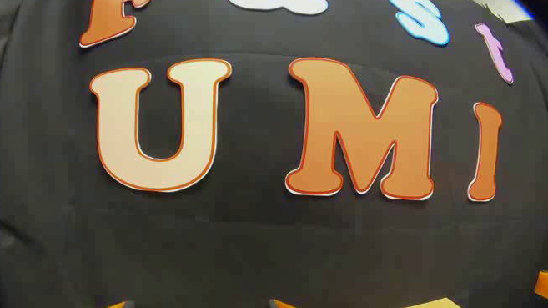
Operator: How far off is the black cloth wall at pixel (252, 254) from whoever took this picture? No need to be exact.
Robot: 48cm.
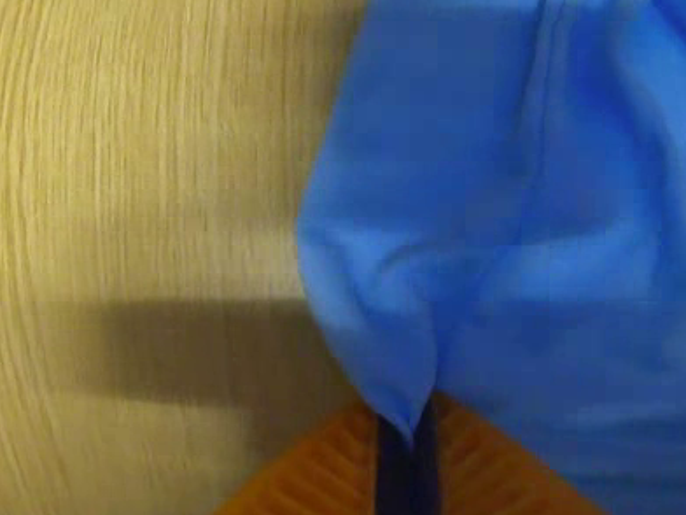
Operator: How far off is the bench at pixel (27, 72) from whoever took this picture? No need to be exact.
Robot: 14cm.
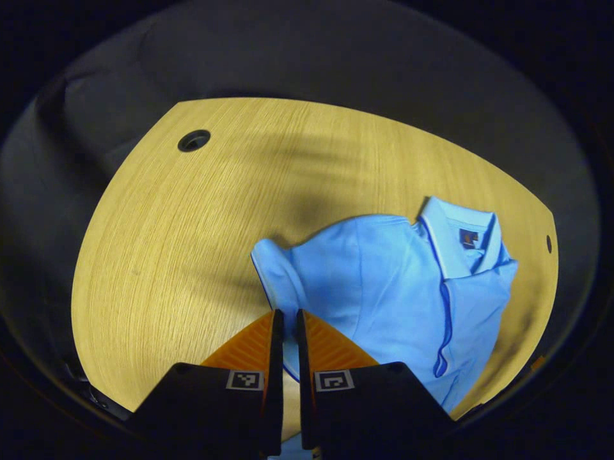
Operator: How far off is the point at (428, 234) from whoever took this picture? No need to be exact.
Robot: 22cm.
